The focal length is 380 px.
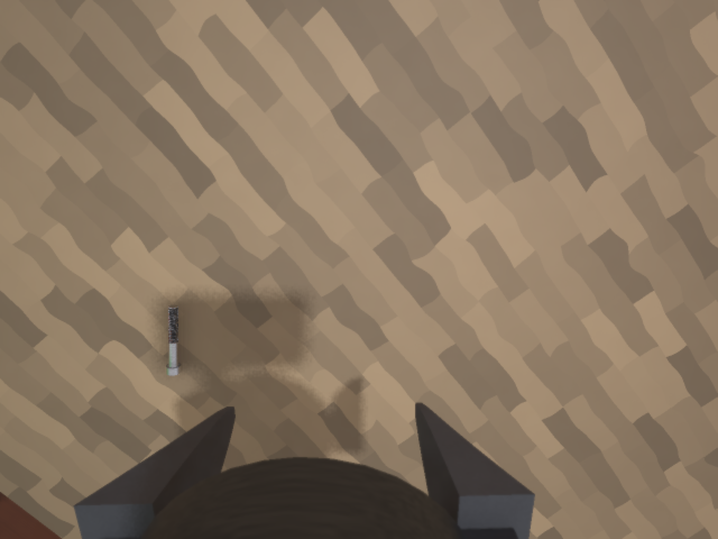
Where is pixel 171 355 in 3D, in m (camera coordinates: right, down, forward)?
(-0.103, 0.047, 0.210)

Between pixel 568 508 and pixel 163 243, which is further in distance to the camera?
pixel 568 508

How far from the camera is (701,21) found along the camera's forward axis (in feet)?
0.598

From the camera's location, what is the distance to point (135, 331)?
213 millimetres

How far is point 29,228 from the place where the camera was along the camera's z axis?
198 mm

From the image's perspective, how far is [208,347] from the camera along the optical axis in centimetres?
21.6

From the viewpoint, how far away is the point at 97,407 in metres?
0.224

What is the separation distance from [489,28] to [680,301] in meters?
0.181

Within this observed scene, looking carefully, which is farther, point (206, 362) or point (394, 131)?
point (206, 362)

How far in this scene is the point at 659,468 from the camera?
0.245 metres

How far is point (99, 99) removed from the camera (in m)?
0.184

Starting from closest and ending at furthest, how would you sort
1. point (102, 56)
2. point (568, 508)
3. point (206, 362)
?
point (102, 56)
point (206, 362)
point (568, 508)

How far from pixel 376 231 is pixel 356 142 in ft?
0.152

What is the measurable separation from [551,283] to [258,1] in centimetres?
20.3

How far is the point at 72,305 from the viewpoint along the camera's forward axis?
0.684 ft

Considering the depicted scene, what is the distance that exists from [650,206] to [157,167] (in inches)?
10.05

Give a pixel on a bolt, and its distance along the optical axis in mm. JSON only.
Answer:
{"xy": [173, 341], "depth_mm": 209}

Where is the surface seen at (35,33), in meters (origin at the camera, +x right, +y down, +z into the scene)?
(-0.148, -0.108, 0.176)
